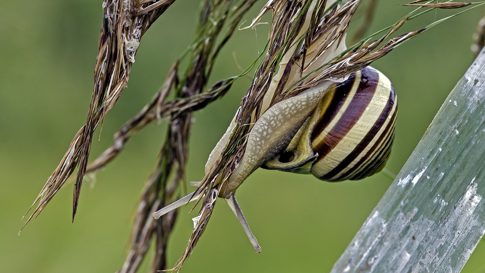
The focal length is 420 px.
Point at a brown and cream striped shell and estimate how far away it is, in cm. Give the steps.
Location: (345, 131)
Endpoints: (297, 172), (392, 88)
Apparent span = sqrt((392 - 297)^2 + (172 - 88)^2) = 127 px
True span ≈ 1.9 cm
Depth = focal length * true span / apparent span = 420 * 1.9 / 127 = 6.3 cm
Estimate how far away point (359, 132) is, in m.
0.061
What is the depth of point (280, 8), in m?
0.048
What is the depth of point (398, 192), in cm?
4.1
